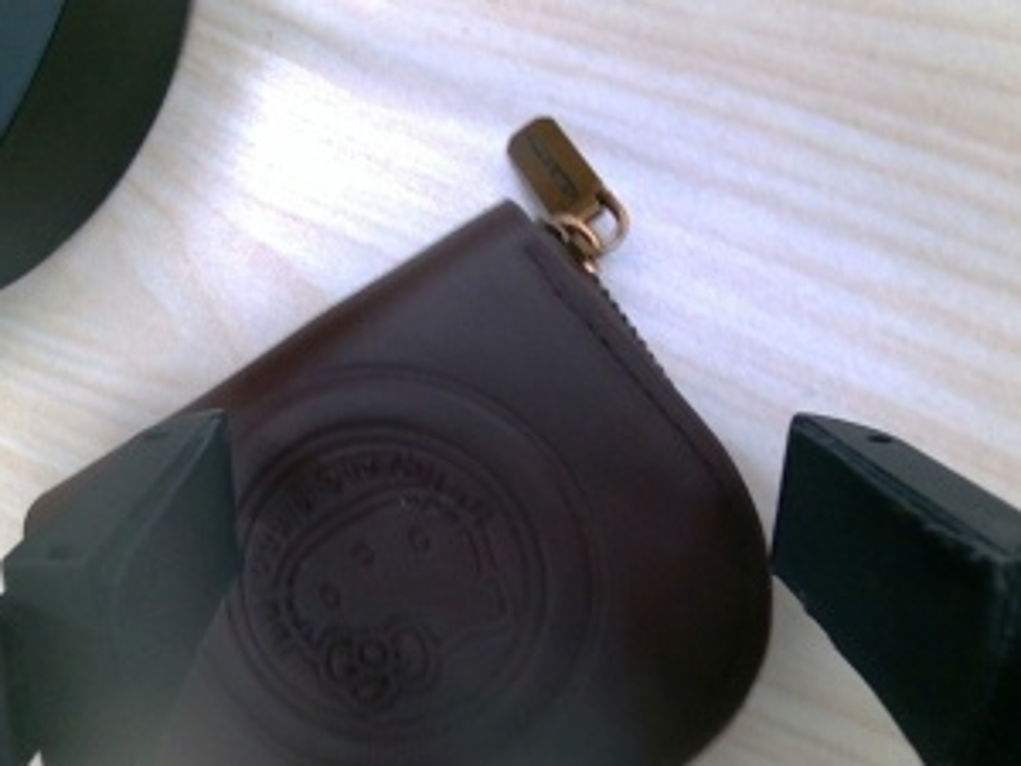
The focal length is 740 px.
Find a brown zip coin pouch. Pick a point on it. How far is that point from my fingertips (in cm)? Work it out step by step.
Where the fingertips would meet: at (496, 451), depth ≈ 11.2 cm
Brown zip coin pouch: at (481, 651), depth ≈ 10.9 cm
Ahead = object depth - fingertip depth = 10.9 - 11.2 = -0.3 cm
Right of the fingertips ≈ -0.2 cm
Down from the fingertips ≈ 3.0 cm
Straight-line distance = sqrt(ahead^2 + right^2 + down^2) = sqrt((-0.3)^2 + (-0.2)^2 + 3.0^2) = 3.0 cm
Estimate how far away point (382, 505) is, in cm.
10.9
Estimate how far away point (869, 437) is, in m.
0.09
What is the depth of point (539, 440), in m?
0.10
